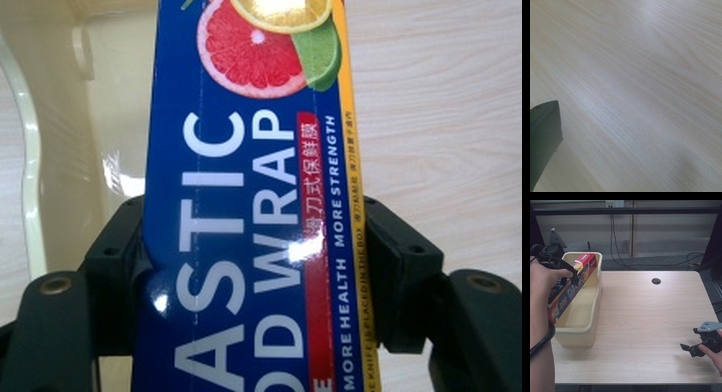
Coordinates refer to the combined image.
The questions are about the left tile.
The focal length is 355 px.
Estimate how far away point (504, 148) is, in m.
0.42
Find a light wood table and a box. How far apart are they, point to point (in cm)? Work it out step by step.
Light wood table: at (455, 123), depth ≈ 41.6 cm
Box: at (246, 237), depth ≈ 8.3 cm
Difference in the image plane ≈ 29.5 cm
Depth difference = 41.6 - 8.3 = 33.3 cm
Total distance = √(difference in the image plane² + depth difference²) = √(29.5² + 33.3²) = 44.5 cm
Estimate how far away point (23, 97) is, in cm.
22.0
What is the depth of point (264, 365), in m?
0.08
